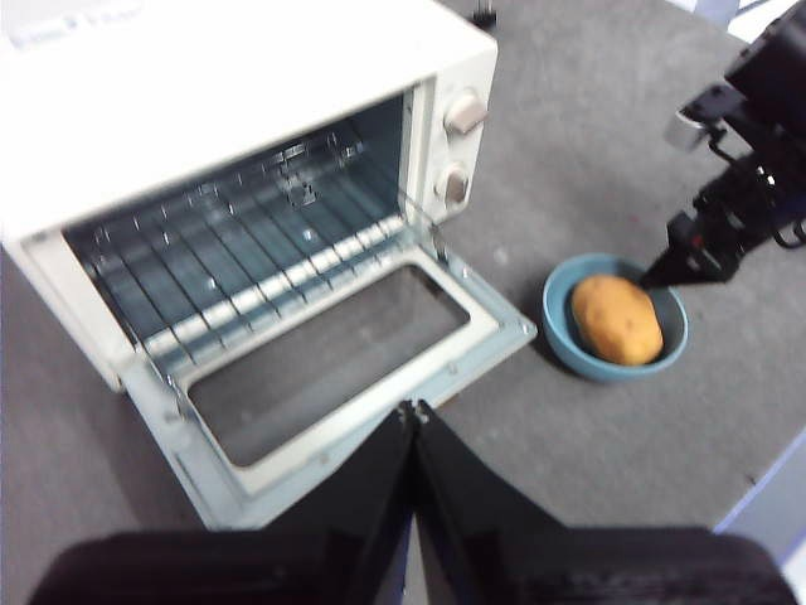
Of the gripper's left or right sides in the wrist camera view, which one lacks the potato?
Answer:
Left.
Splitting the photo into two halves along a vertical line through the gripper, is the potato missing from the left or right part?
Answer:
Left.
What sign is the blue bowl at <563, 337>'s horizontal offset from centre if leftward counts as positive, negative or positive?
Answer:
Negative.
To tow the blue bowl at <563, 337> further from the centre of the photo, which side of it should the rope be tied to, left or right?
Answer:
Right.
